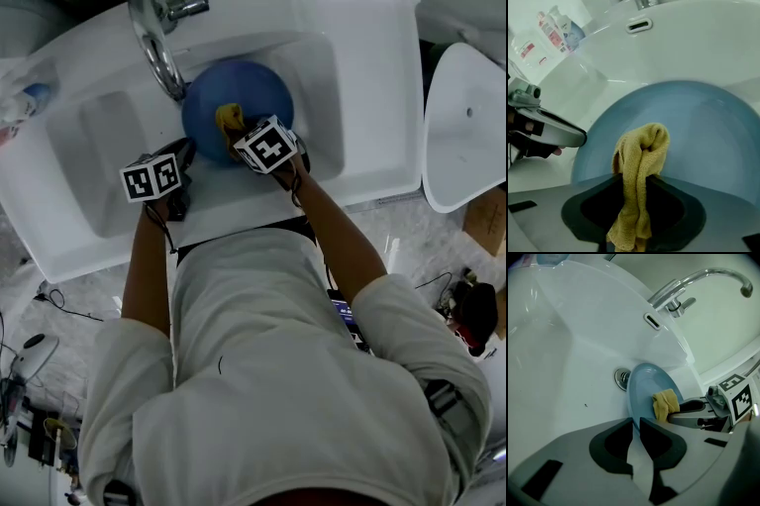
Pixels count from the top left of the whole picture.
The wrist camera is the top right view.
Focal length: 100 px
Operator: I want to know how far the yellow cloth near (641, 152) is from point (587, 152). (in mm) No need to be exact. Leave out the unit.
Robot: 96
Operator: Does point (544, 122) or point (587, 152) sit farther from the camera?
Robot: point (587, 152)
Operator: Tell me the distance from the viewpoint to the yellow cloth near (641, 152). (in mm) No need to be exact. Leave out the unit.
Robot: 96
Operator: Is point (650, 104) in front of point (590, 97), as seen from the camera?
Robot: Yep
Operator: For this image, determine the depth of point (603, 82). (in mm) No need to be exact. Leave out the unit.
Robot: 290
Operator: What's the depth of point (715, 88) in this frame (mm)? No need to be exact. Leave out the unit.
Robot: 114
